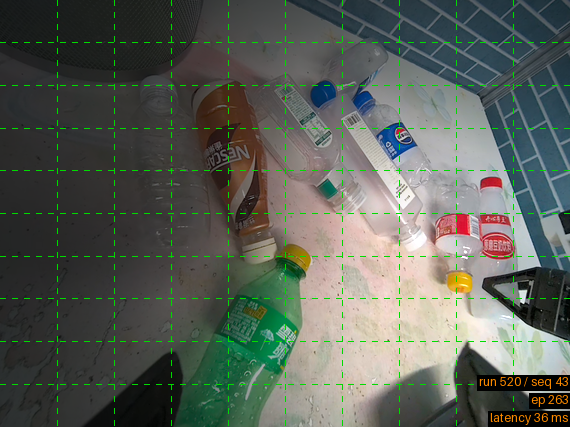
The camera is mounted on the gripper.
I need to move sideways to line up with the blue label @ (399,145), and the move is one hundred eighteen millimetres to the right.
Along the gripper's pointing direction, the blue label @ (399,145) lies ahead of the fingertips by three hundred thirteen millimetres.
